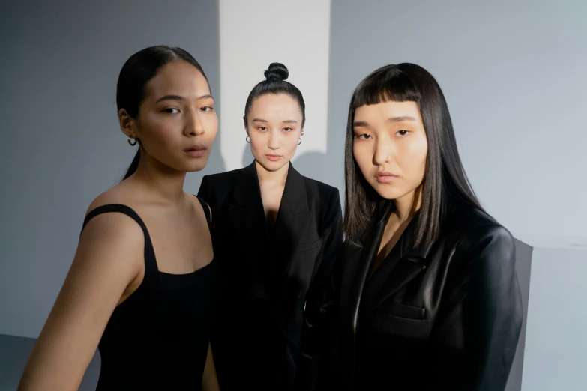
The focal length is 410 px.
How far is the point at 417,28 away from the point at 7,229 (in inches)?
112

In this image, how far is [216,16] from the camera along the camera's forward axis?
7.47 ft

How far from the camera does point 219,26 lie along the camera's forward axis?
227cm

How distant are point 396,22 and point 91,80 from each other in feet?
5.98

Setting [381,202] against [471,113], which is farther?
[471,113]

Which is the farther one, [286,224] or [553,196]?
[553,196]

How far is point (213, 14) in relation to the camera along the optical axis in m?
2.29

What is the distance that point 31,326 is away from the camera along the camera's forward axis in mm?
2822

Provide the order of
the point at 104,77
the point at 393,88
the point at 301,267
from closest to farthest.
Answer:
the point at 393,88
the point at 301,267
the point at 104,77

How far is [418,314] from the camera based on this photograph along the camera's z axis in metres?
0.84

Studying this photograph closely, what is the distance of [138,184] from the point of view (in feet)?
2.84

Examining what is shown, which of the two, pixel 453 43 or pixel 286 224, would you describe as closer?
pixel 286 224

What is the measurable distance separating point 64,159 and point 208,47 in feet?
3.91

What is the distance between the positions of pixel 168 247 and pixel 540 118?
188 centimetres

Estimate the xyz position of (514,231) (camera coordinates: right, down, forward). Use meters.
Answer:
(1.10, 0.18, 2.06)

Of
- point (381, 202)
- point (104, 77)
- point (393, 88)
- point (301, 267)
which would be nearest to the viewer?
point (393, 88)

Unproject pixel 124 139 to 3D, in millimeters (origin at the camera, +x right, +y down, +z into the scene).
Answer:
(-1038, -344, 2547)

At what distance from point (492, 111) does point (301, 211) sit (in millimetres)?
1185

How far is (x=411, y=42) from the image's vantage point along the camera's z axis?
2.07 meters

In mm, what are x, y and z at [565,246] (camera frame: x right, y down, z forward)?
(846, 157, 1287)

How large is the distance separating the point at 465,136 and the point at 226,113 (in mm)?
1255

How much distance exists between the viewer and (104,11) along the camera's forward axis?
247 centimetres

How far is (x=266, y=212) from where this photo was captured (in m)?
1.50
